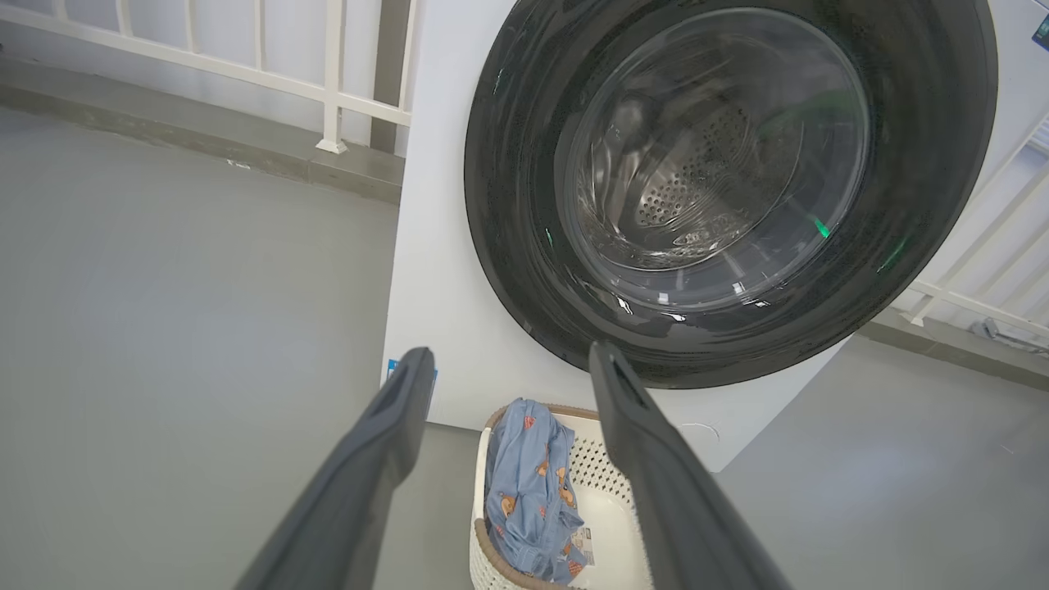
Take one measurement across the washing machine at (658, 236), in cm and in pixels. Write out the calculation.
Actual span ≈ 55.3 cm
Edge pixels: (397, 236), (946, 236)
Span in pixels = 946 − 397 = 549 px
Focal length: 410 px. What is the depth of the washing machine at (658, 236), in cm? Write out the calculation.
Depth = focal length × actual span / span in pixels = 410 × 55.3 / 549 = 41.3 cm
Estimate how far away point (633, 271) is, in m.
0.496
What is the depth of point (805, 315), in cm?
44.4
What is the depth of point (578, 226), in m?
0.446
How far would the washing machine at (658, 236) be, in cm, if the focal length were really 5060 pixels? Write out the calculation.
Depth = focal length × actual span / span in pixels = 5060 × 55.3 / 549 = 509.7 cm
